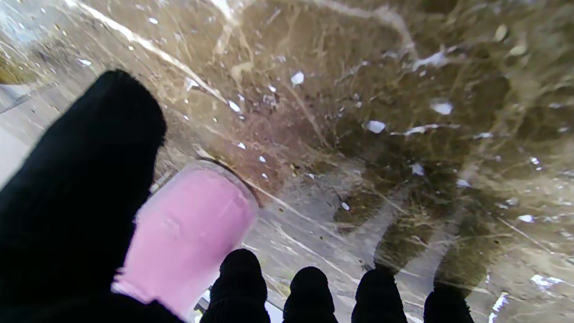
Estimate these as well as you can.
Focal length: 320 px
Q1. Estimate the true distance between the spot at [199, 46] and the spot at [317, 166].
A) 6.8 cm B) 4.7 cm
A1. A

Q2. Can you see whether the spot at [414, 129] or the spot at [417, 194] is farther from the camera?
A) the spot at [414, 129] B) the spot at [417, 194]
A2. B

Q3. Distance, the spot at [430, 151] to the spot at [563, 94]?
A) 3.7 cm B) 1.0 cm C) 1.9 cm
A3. A

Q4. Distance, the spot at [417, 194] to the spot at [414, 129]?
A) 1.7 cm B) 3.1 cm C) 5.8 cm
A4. B

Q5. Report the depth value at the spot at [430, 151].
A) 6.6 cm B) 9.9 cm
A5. B

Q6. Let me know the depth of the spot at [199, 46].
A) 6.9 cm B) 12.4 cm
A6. B

